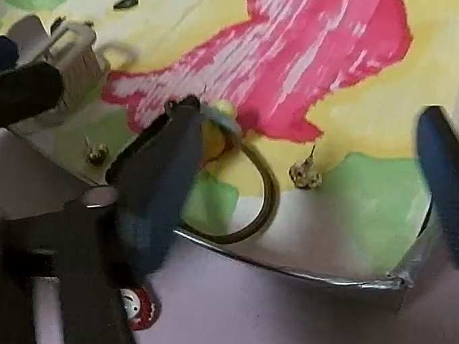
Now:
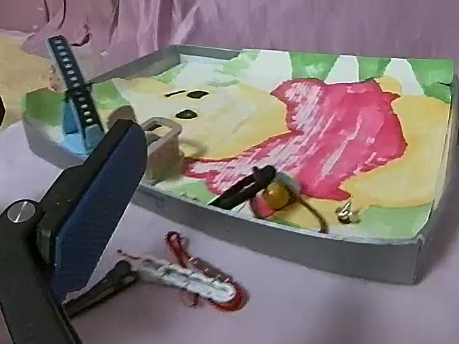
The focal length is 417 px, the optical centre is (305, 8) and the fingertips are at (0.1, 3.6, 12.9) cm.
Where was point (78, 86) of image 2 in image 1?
out of view
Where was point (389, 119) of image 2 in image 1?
out of view
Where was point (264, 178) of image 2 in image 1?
[182, 118]
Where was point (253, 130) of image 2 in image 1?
[203, 19]
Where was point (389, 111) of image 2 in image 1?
out of view
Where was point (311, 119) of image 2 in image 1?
out of view
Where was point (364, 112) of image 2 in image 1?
out of view
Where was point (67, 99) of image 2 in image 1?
out of view
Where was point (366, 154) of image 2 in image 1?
[352, 54]
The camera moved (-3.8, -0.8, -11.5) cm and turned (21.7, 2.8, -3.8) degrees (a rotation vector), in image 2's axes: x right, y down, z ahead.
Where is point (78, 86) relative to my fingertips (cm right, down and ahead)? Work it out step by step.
In image 1: out of view, so can't triangulate
Depth ≈ 28.5 cm
Right of the camera ≈ -17.6 cm
Down from the camera ≈ 6.0 cm
Offset = (right, down, depth) − fingertips = (-17.6, 6.0, 28.5) − (0.1, 3.6, 12.9) = (-17.7, 2.4, 15.6) cm
Between the fingers? no
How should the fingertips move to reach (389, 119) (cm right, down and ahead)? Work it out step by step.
In image 1: out of view, so can't triangulate
Depth ≈ 36.1 cm
Right of the camera ≈ 7.6 cm
Down from the camera ≈ 10.0 cm
Offset = (right, down, depth) − fingertips = (7.6, 10.0, 36.1) − (0.1, 3.6, 12.9) = (7.5, 6.4, 23.2) cm
Between the fingers? no
